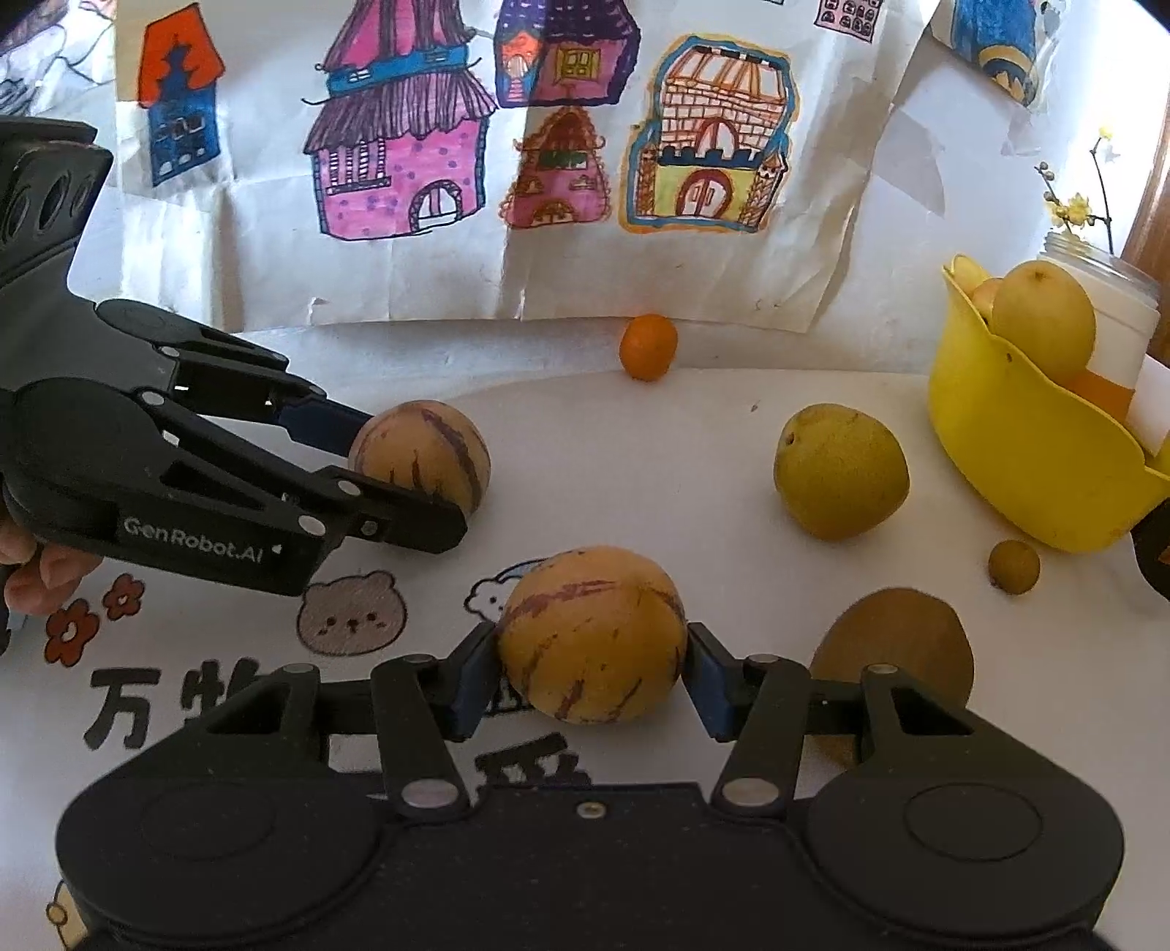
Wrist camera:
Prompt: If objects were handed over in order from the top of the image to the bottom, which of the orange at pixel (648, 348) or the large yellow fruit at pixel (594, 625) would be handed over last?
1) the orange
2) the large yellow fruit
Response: 2) the large yellow fruit

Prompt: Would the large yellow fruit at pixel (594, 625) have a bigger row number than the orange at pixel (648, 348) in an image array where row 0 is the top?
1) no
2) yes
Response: 2) yes

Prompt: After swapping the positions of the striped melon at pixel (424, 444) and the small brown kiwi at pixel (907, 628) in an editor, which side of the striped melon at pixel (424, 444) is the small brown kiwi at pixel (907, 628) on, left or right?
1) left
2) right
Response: 1) left

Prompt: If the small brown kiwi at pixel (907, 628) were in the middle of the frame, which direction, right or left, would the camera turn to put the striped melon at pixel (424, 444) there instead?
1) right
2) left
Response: 2) left

